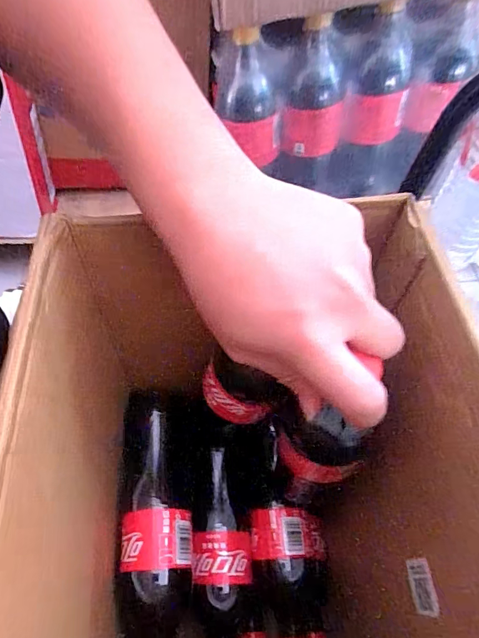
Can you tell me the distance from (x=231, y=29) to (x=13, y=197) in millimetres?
343

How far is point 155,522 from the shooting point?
0.312 m

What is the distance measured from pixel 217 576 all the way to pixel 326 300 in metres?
0.302

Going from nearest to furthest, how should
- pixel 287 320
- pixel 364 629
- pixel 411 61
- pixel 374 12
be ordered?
1. pixel 287 320
2. pixel 364 629
3. pixel 374 12
4. pixel 411 61

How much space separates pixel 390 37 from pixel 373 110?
0.226 feet

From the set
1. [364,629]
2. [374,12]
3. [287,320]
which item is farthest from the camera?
[374,12]

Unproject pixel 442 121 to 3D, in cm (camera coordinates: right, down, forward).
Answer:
(17.6, -16.9, 40.6)

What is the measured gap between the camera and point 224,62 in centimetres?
52.6

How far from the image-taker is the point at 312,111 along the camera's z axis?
1.741 feet

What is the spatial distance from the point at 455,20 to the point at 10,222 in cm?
59.7

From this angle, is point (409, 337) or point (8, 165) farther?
point (8, 165)

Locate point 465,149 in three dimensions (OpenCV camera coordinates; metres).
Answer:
(0.310, -0.227, 0.637)

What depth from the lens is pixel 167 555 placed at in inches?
11.79

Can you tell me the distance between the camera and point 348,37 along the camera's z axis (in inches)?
19.88

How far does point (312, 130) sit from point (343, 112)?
0.128 ft

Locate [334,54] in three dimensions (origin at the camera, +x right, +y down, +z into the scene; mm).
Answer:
(103, -294, 518)

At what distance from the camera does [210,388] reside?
29.5 centimetres

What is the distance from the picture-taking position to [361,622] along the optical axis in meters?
0.332

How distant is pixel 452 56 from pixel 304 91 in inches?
6.47

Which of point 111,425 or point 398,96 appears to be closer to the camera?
point 111,425

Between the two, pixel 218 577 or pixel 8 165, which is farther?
pixel 8 165

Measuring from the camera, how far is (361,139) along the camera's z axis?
1.912 ft

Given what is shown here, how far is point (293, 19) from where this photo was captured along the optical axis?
1.573 ft
